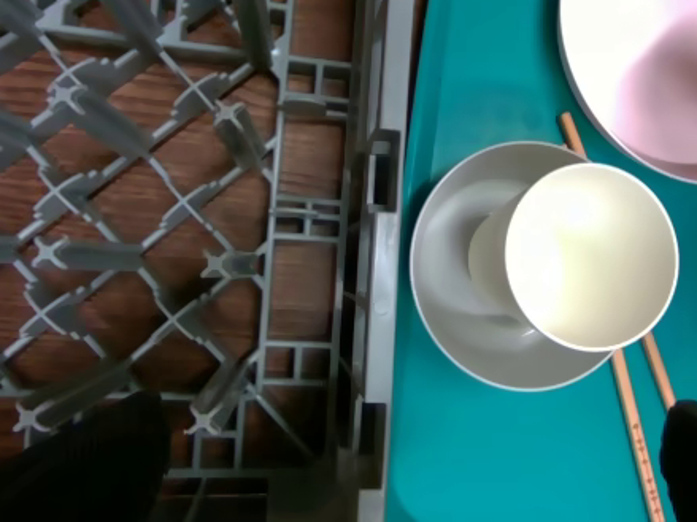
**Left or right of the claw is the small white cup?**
right

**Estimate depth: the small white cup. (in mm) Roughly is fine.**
216

